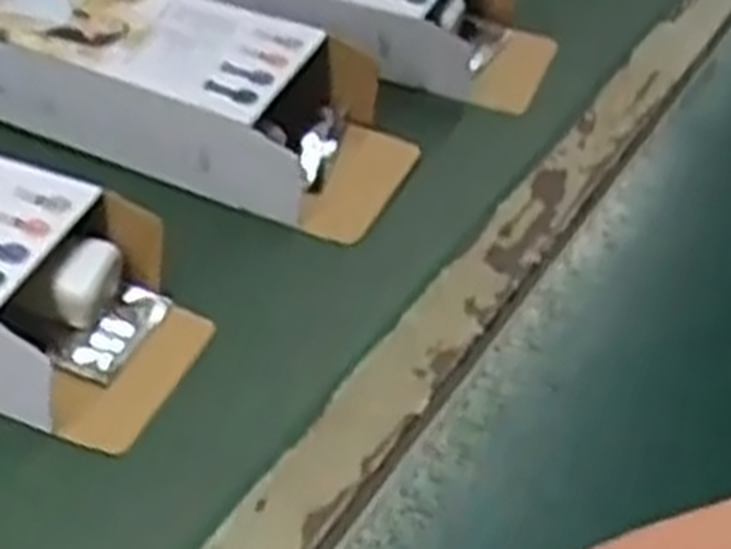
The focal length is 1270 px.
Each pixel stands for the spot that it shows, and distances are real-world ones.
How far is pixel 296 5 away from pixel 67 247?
0.838 ft

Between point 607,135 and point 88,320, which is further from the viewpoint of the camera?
point 607,135

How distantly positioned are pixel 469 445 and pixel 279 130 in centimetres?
22.7

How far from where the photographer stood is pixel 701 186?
73.5 cm

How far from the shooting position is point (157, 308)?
0.614 m

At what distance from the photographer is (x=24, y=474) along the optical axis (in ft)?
1.904

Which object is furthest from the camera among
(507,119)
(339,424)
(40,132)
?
(507,119)

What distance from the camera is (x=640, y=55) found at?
0.880 metres

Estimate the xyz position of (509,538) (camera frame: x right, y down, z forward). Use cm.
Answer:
(6.1, 11.2, 54.1)

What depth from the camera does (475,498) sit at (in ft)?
1.808

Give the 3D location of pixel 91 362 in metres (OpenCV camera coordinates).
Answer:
(-0.127, 0.041, 0.587)

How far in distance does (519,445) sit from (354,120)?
25.0 centimetres

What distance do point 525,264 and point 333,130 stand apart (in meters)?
0.148

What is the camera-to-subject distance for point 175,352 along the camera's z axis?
1.964 feet

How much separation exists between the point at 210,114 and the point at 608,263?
22.6 centimetres

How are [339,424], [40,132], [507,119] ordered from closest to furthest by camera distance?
[339,424]
[40,132]
[507,119]

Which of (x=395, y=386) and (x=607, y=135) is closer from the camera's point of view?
(x=395, y=386)

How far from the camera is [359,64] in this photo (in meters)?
0.741

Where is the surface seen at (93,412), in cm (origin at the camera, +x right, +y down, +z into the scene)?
(-12.2, 6.2, 56.5)

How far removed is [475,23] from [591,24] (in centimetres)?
67.0

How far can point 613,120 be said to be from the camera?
2.610 feet

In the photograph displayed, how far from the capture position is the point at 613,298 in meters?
0.674

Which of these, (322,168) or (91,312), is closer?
(91,312)
